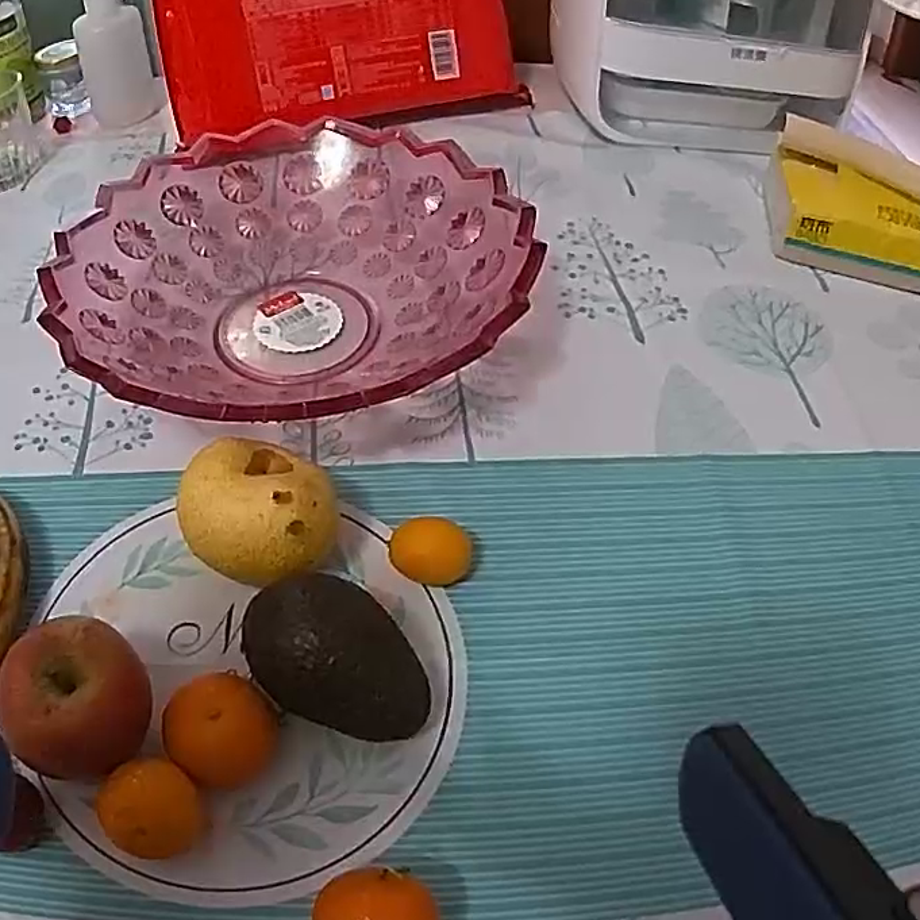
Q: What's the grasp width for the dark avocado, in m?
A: 0.055
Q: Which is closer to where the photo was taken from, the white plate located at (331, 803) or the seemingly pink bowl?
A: white plate
